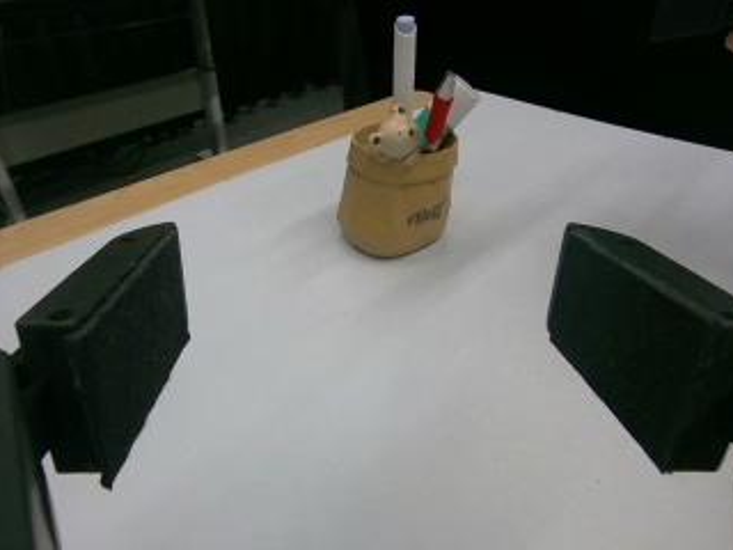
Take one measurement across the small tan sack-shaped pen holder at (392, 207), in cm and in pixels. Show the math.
Actual size ≈ 7.8 cm
Edge pixels: (344, 185), (450, 201)
Size in pixels = √((450 - 344)² + (201 - 185)²) = 107 px
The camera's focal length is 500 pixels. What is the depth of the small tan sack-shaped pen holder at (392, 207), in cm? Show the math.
Distance = focal length · actual size / size in pixels = 500 · 7.8 / 107 = 36.4 cm
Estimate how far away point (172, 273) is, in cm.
9.7
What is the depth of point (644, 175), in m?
0.466
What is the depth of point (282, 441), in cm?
24.4
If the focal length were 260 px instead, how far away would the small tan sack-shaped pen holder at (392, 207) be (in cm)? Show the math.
Distance = focal length · actual size / size in pixels = 260 · 7.8 / 107 = 19.0 cm
